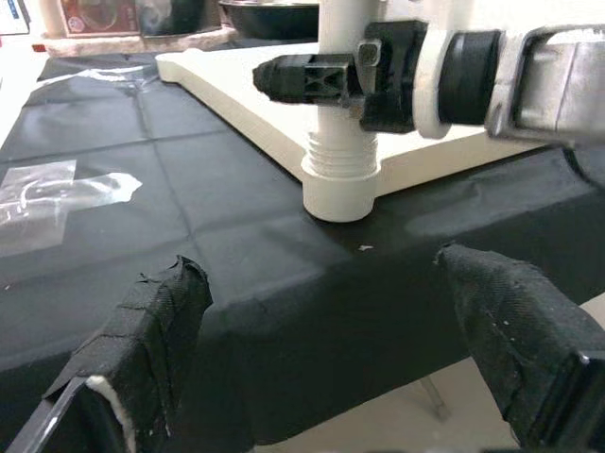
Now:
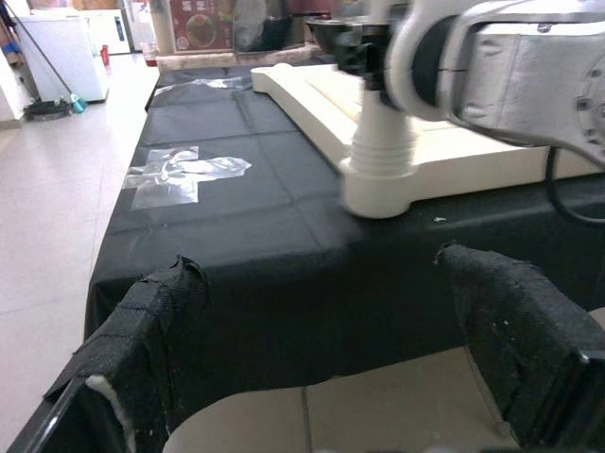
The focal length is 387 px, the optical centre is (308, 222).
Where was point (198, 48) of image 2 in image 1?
[97, 31]
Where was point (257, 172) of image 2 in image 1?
[149, 194]
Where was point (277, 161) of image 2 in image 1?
[176, 177]
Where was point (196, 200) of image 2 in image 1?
[60, 242]
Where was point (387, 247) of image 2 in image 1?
[307, 295]
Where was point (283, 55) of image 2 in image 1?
[197, 39]
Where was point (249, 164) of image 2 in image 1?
[139, 183]
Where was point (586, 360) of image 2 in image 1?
on the gripper
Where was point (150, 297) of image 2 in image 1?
on the gripper
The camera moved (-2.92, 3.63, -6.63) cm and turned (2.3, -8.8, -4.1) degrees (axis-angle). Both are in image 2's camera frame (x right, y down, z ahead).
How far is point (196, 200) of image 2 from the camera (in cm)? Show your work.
Same point in image 1: (60, 242)
Lens distortion: small
Corrected for the turn = (60, 242) rotated by (-2.3, 8.8, 4.1) degrees = (135, 241)
Disparity in x = 135 - 196 = -61 px
Pixels from centre = 135 - 308 = -173 px
Depth = (focal length * move right - pixels from centre * move ahead) / disparity = (387 * (-2.92) - (-173) * (-6.63)) / (-61) = (-1130.04 - 1146.99) / (-61) = -2277.03 / (-61) = 37.3 cm
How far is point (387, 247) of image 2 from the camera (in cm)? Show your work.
Same point in image 1: (307, 295)
Lens distortion: small
Corrected for the turn = (307, 295) rotated by (-2.3, 8.8, 4.1) degrees = (361, 314)
Disparity in y = 314 - 247 = 67 px
Pixels from centre = 314 - 222 = 92 px
Depth = (focal length * move down - pixels from centre * move ahead) / disparity = (387 * 3.63 - 92 * (-6.63)) / 67 = (1404.81 - (-609.96)) / 67 = 2014.77 / 67 = 30.1 cm
